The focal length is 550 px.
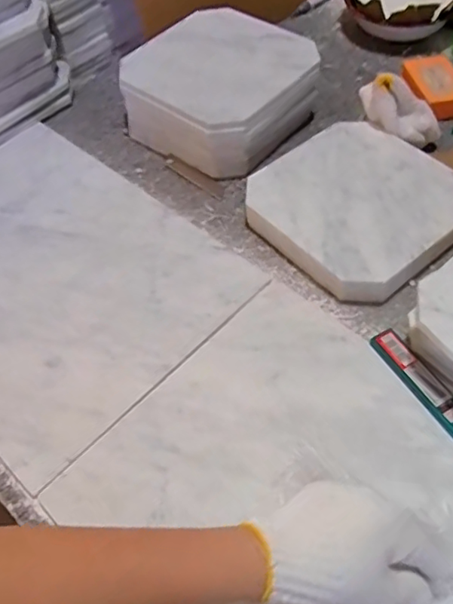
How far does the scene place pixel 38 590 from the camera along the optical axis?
10.93 inches

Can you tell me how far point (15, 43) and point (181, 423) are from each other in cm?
49.8

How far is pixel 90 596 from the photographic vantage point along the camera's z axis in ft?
0.942

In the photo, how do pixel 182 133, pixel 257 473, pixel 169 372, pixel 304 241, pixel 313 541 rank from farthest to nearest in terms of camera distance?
pixel 182 133 > pixel 304 241 > pixel 169 372 > pixel 257 473 > pixel 313 541

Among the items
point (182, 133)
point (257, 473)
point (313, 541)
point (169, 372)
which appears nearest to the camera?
point (313, 541)

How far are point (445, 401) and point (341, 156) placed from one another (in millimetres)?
308

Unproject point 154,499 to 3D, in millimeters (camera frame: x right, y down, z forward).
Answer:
(-59, 161, 447)

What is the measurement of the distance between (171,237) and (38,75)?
0.312 metres

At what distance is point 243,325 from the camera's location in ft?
1.791

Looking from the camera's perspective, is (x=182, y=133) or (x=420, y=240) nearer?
(x=420, y=240)

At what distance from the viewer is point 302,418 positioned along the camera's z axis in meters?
0.479

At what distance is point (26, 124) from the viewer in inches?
29.35

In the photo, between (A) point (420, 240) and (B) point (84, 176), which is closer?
(A) point (420, 240)

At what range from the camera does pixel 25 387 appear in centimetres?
51.2

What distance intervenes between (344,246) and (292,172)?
0.126 m

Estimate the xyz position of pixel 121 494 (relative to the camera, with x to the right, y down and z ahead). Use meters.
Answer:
(-0.086, 0.157, 0.449)

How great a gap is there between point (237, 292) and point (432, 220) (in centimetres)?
21.2

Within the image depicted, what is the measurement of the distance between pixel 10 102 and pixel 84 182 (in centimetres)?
16.5

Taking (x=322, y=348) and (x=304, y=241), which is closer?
(x=322, y=348)

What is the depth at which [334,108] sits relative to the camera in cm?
76.3

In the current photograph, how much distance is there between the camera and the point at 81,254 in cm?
60.7

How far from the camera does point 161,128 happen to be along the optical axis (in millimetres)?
670

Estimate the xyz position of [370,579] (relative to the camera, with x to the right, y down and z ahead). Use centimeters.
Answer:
(9.1, 17.5, 34.7)
